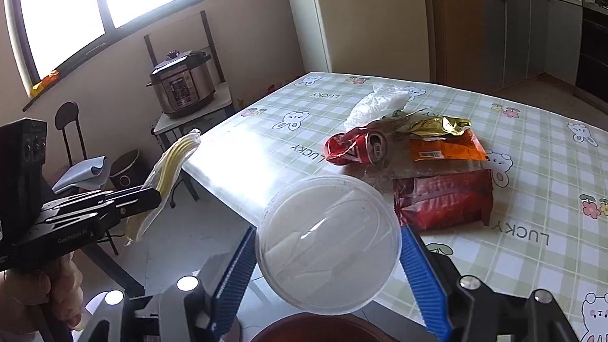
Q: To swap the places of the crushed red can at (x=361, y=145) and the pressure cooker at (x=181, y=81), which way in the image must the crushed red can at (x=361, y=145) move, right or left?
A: Left.
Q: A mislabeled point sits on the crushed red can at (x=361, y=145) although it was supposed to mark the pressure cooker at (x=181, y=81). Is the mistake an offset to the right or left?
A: Right.
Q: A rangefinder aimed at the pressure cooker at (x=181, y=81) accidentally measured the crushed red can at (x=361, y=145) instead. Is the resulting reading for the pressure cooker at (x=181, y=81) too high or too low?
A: Too low.
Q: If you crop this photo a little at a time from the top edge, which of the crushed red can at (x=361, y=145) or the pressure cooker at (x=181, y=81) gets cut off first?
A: The pressure cooker.
